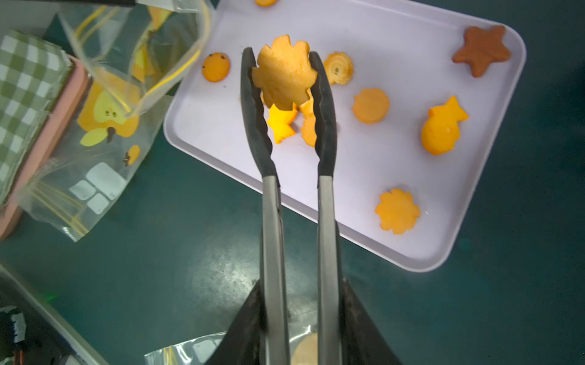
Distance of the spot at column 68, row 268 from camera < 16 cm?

no

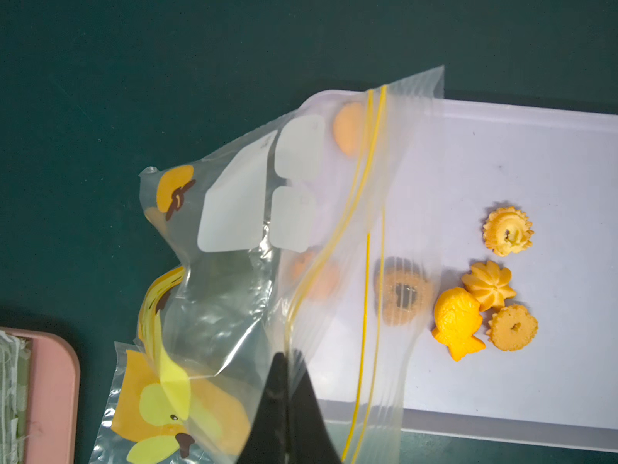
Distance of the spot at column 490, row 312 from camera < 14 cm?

no

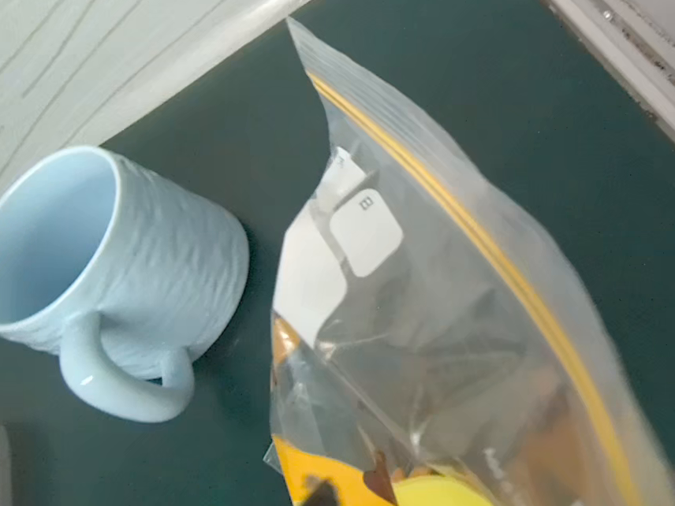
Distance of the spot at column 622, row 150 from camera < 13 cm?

no

